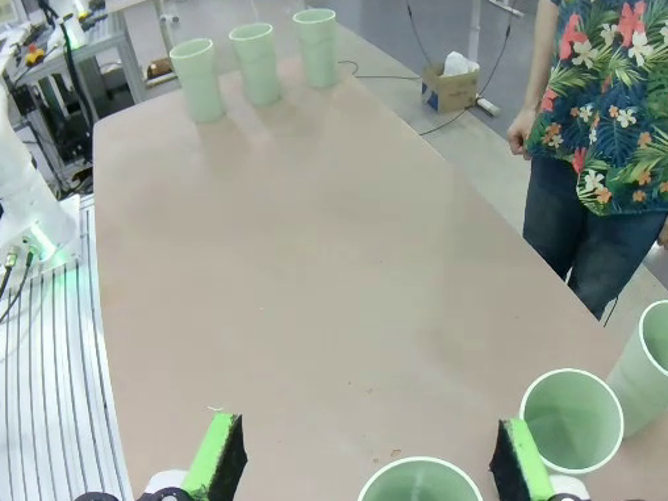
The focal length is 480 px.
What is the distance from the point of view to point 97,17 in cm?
238.0

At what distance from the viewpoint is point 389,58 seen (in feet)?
10.463

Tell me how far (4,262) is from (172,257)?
0.508 metres

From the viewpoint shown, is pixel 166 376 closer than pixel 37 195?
Yes

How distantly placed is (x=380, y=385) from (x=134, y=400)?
1.003 ft

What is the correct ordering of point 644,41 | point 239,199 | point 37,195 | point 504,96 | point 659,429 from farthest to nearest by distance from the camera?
1. point 504,96
2. point 37,195
3. point 239,199
4. point 644,41
5. point 659,429

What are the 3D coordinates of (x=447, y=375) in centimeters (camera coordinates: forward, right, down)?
(52.3, 13.3, 14.4)

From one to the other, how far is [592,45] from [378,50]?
2949 millimetres

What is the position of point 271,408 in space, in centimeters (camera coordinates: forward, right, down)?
(51.4, -7.2, 18.0)

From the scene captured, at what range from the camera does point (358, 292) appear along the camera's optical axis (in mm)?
618

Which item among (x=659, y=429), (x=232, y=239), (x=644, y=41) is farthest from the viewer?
(x=232, y=239)

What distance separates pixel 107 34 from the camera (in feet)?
6.807

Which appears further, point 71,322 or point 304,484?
point 71,322

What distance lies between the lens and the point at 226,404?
1.708 feet

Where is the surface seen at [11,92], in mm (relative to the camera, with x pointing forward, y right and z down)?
(1941, -1663, -844)

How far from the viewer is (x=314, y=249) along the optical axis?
0.679m

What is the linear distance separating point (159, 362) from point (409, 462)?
1.262 ft

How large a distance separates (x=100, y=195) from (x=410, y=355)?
655 millimetres

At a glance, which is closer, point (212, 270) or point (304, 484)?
point (304, 484)

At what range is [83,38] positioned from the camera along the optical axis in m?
2.015

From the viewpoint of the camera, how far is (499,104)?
2.666 m

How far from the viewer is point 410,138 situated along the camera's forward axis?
2.788ft

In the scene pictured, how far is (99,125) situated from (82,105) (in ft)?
4.871
